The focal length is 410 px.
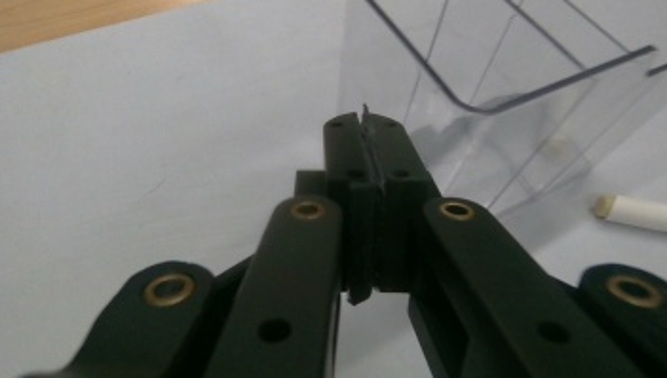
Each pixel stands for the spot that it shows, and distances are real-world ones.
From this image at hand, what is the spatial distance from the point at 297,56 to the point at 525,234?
0.16 meters

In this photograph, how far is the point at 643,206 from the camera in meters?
0.19

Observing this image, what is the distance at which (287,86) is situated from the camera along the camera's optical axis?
229 millimetres

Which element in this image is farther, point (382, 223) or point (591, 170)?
point (591, 170)

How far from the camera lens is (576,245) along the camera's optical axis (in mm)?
187

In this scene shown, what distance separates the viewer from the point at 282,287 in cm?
6.2

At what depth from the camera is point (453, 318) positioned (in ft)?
0.24

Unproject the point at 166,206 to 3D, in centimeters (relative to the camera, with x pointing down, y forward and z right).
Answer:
(0.8, 18.7, -7.6)

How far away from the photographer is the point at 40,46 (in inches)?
9.28

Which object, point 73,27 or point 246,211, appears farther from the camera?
point 73,27

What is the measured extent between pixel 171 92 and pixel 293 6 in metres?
0.10

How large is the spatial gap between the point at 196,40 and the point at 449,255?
225 millimetres

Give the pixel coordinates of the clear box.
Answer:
(498, 46)

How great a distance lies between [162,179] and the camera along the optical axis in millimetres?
194

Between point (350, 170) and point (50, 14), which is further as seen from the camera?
point (50, 14)

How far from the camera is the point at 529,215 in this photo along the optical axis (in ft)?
0.64

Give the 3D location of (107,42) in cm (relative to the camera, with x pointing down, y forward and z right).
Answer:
(-8.6, 24.0, -13.3)

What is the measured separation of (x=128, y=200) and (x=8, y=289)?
0.185 feet
